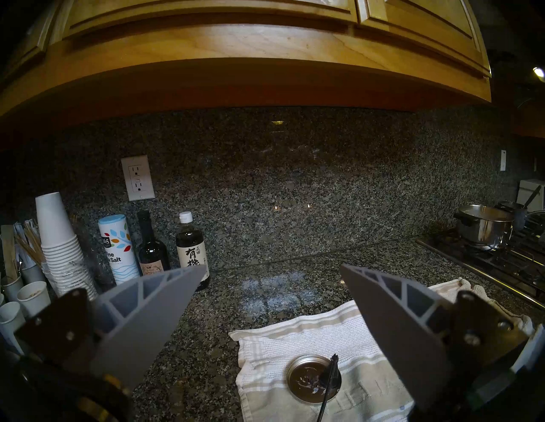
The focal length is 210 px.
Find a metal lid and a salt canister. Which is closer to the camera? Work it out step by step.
Metal lid: at (313, 378), depth: about 28.0 cm
Salt canister: at (118, 248), depth: about 46.0 cm
Depths: 28.0 < 46.0
Closer: metal lid
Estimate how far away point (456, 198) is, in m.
0.773
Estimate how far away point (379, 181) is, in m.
0.662
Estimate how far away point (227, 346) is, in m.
0.356
